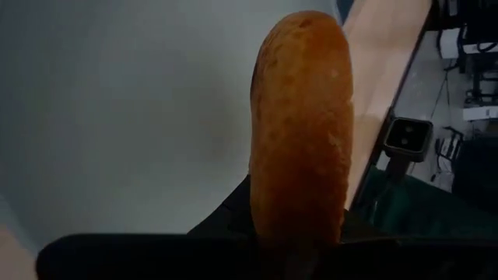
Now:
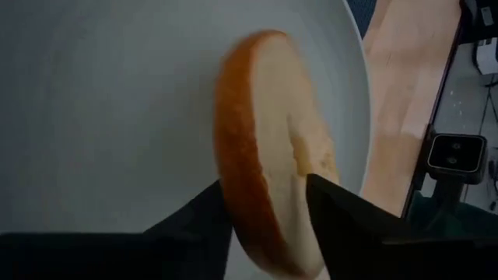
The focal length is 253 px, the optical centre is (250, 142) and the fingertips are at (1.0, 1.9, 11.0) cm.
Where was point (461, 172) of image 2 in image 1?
[410, 152]
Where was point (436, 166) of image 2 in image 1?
[391, 145]
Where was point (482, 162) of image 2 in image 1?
[427, 144]
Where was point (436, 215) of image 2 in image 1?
[386, 187]
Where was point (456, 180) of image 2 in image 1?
[405, 158]
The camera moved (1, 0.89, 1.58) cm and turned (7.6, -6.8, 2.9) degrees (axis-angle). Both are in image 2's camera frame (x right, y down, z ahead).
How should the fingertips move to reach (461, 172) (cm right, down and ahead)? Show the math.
In image 1: (410, 152)
Lens distortion: small
With the camera's turn undone = (410, 152) rotated by (-7.6, 6.8, -2.9) degrees = (459, 179)
Parallax in y = 179 - 172 = 7 px, too small to triangulate
Estimated depth ~ 25.8 cm
Right of the camera ~ 21.9 cm
Down from the camera ~ 3.1 cm
From the fingertips = (right, down, depth) - fingertips = (21.9, 3.1, 25.8) - (1.0, 1.9, 11.0) = (20.9, 1.2, 14.8) cm
If I closed now, would that point be between the fingertips? no
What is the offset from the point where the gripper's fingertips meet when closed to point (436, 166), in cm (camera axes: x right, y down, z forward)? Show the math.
In image 1: (391, 145)
Lens distortion: small
With the camera's turn undone = (391, 145) rotated by (-7.6, 6.8, -2.9) degrees = (436, 172)
Parallax in y = 172 - 166 = 6 px, too small to triangulate
Estimated depth ~ 27.6 cm
Right of the camera ~ 20.5 cm
Down from the camera ~ 2.6 cm
From the fingertips = (right, down, depth) - fingertips = (20.5, 2.6, 27.6) - (1.0, 1.9, 11.0) = (19.5, 0.7, 16.6) cm
If I closed now, would that point be between the fingertips? no
